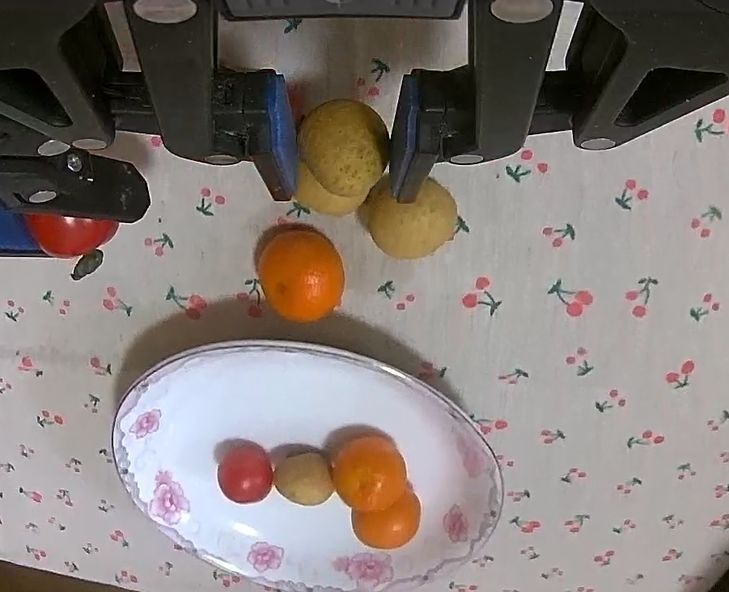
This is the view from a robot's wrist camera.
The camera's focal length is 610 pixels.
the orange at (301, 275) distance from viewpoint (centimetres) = 22
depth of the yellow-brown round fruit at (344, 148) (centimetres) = 15
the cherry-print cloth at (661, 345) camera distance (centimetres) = 24
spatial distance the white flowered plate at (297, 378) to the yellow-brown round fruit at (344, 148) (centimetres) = 14
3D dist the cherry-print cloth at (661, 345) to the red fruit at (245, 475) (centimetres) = 20
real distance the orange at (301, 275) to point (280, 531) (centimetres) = 18
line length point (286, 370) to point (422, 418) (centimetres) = 6
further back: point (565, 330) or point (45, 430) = point (45, 430)
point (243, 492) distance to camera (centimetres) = 28
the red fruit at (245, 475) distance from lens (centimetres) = 28
